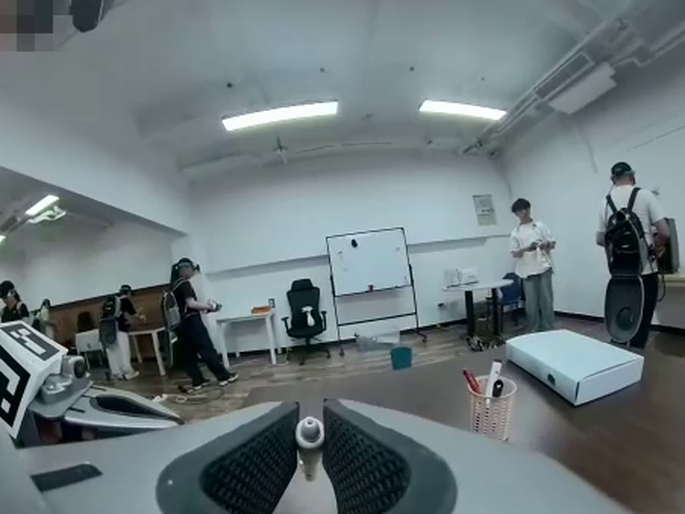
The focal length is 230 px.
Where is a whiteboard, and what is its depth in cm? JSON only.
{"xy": [365, 260], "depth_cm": 329.5}
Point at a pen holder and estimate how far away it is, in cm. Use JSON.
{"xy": [490, 413], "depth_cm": 30.4}
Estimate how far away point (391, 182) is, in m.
3.433
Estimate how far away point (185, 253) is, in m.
3.307
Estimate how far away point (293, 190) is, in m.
3.447
